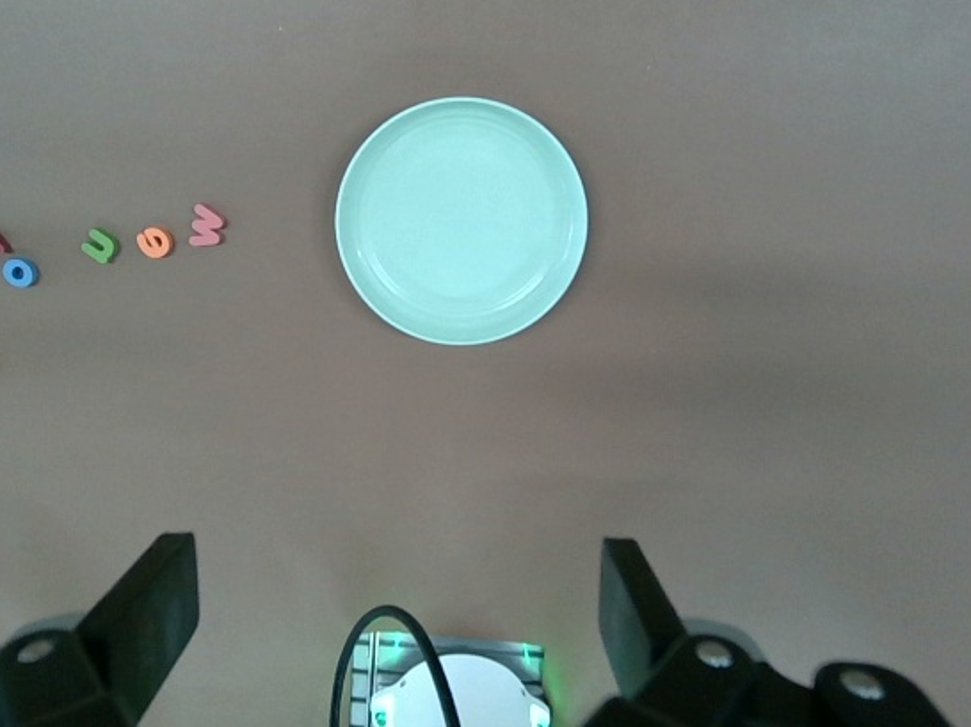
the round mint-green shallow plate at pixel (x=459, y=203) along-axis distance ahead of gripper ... 40.9 cm
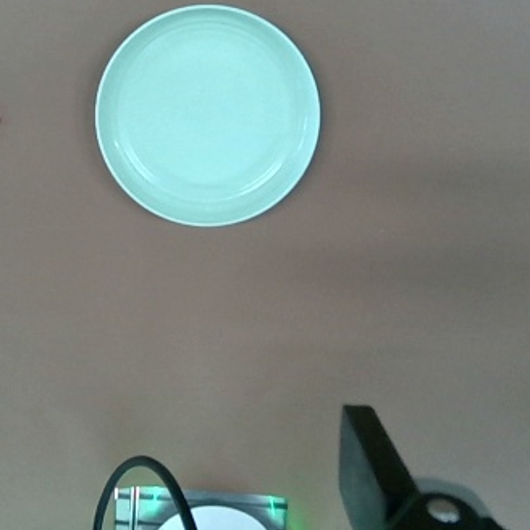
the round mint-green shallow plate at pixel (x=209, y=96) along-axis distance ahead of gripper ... 42.0 cm
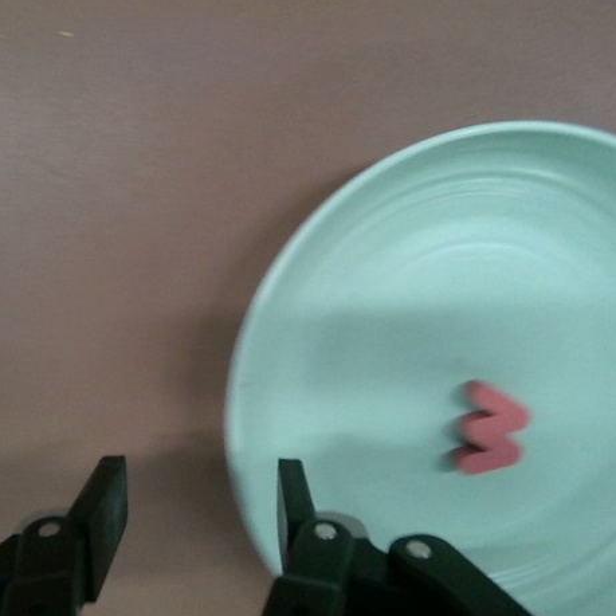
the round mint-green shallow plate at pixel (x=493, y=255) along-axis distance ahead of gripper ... 4.1 cm
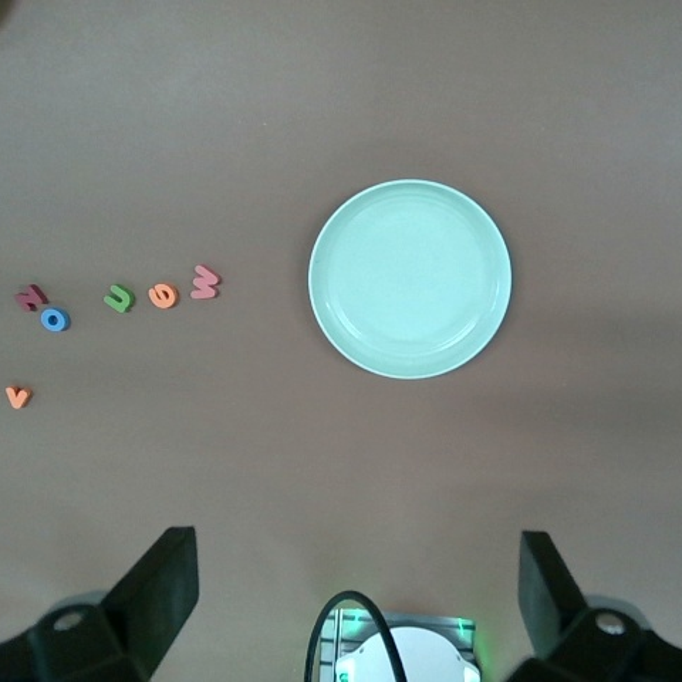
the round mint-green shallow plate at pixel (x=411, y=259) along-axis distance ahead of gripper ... 40.4 cm
